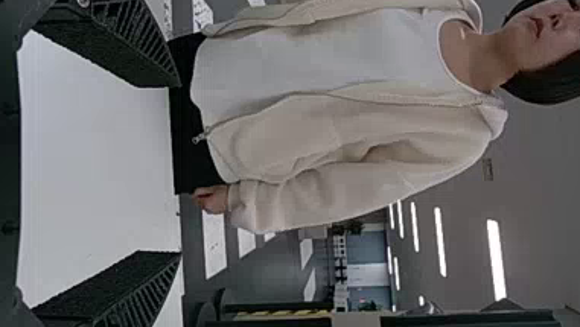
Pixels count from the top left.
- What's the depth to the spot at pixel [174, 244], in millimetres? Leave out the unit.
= 614
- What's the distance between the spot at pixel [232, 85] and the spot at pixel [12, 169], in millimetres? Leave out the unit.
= 569
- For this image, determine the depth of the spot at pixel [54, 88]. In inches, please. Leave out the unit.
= 15.4
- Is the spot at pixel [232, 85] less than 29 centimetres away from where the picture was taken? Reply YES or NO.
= NO
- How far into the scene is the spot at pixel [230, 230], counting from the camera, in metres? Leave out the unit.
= 2.957
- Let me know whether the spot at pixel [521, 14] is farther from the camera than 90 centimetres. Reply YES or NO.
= NO
